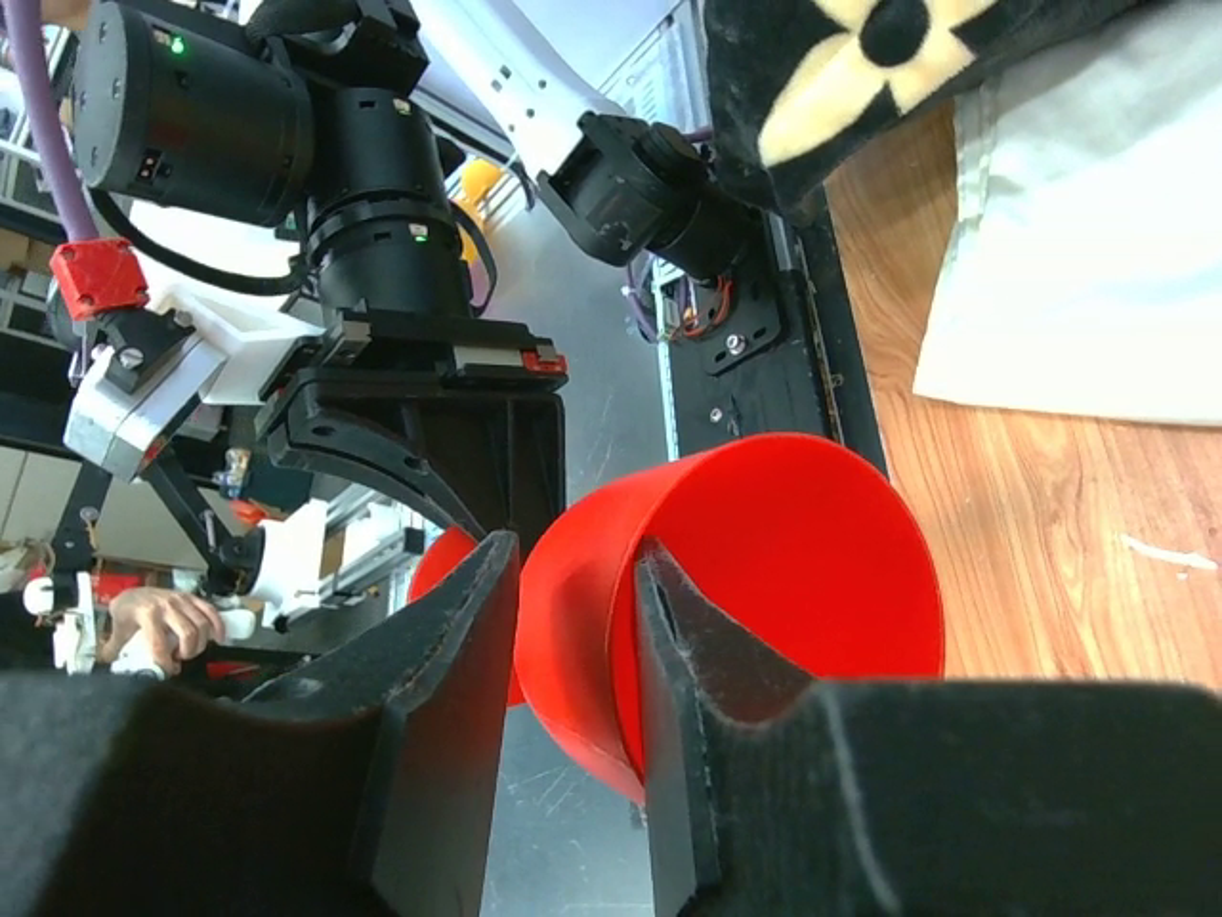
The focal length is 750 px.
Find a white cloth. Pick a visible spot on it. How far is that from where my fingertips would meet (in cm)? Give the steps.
Where the fingertips would meet: pixel (573, 551), depth ≈ 14.9 cm
White cloth: pixel (1079, 285), depth ≈ 33.5 cm
Ahead = object depth - fingertip depth = 33.5 - 14.9 = 18.6 cm
Right of the fingertips ≈ 22.3 cm
Down from the fingertips ≈ -9.6 cm
Total distance = sqrt(ahead^2 + right^2 + down^2) = sqrt(18.6^2 + 22.3^2 + (-9.6)^2) = 30.6 cm
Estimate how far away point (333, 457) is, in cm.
25.6
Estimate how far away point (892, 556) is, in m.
0.17
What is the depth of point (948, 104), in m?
0.44
